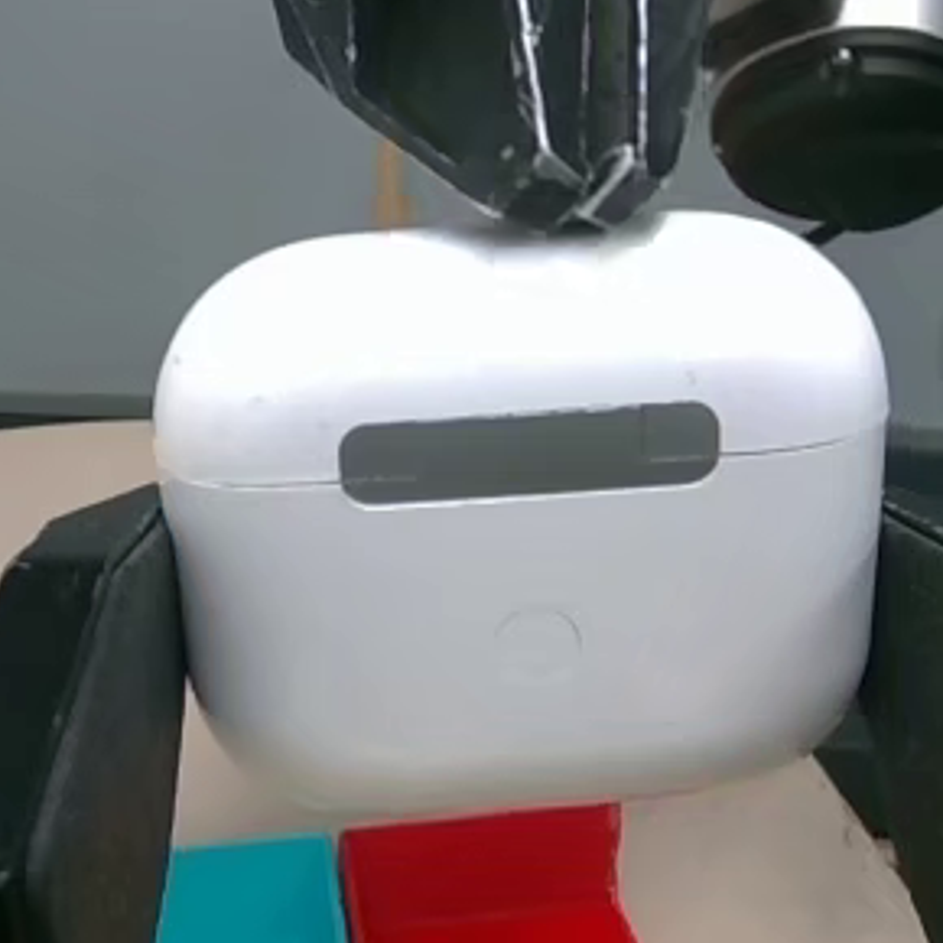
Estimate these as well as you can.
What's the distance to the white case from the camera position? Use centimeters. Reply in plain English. I'd estimate 8.8 cm.
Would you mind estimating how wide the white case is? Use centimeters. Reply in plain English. 4.8 cm
